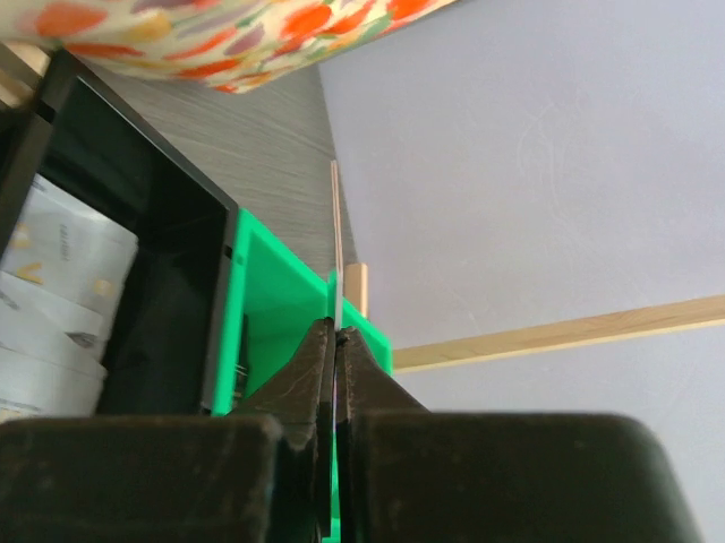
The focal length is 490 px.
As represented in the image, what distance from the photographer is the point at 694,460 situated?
0.551 metres

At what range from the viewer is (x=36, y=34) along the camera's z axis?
0.170 metres

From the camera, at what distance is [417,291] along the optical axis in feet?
2.167

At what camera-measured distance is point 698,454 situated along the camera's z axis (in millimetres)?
550

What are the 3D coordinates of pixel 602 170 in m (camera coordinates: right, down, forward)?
(0.281, -0.119, 0.583)

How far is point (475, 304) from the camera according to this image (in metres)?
0.635

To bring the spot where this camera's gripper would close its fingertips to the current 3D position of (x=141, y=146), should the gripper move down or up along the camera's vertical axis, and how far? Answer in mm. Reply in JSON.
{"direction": "up", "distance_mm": 79}

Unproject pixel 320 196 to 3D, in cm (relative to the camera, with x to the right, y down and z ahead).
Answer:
(-5.2, -9.2, 59.7)

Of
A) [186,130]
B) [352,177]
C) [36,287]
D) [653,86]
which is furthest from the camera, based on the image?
[352,177]

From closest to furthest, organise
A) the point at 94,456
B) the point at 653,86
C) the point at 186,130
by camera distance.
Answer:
the point at 94,456
the point at 186,130
the point at 653,86

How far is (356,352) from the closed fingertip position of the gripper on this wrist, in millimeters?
33

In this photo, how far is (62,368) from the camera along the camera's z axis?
0.755 feet

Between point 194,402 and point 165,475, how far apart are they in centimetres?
21.0

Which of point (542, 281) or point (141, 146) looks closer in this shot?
point (141, 146)

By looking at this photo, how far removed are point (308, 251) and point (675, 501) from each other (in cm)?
51.2

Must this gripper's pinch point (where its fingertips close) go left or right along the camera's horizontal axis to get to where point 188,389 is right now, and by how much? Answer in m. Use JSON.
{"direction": "left", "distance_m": 0.075}

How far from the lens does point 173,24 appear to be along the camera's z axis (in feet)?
0.610

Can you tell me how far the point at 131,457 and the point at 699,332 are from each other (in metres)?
0.649

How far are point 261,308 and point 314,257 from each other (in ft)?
0.612

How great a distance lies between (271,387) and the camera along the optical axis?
0.309ft

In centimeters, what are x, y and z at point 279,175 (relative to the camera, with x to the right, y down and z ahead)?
(-8.7, -10.0, 50.9)

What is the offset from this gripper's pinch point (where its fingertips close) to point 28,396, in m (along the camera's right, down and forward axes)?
(-0.143, 0.037, 0.065)

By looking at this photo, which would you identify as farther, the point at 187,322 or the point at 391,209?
the point at 391,209

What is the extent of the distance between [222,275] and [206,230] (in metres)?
0.033

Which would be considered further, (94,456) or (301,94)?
(301,94)

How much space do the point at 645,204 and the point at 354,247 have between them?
1.176ft

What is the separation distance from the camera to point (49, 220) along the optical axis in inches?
9.06
